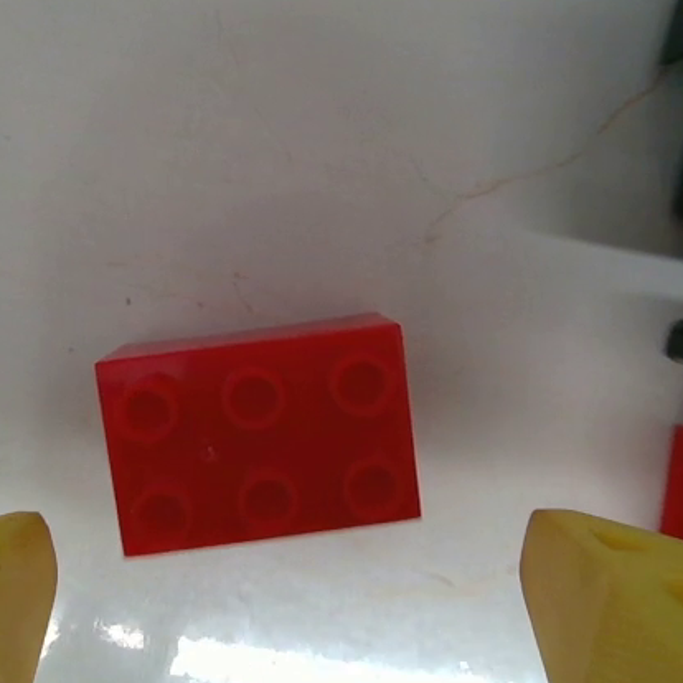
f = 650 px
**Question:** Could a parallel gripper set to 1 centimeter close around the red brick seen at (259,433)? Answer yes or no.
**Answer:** No

